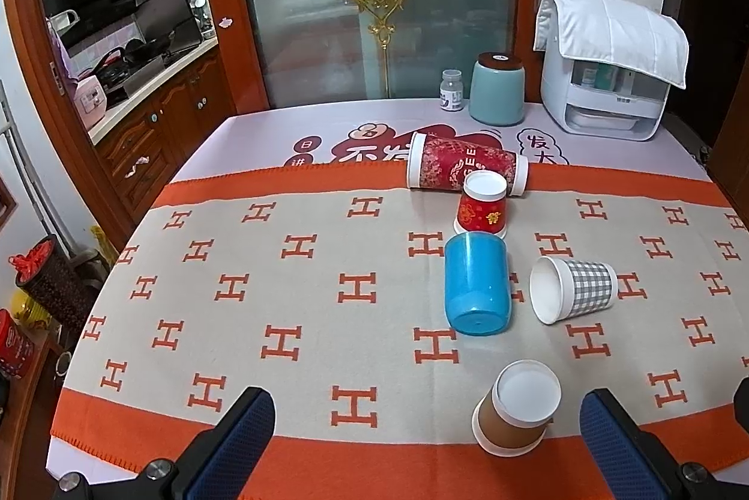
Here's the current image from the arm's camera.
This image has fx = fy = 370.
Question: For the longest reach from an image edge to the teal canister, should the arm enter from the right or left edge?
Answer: left

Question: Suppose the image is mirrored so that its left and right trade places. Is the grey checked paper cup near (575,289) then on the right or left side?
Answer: left

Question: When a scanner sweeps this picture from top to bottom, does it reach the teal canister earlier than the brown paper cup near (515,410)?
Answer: yes

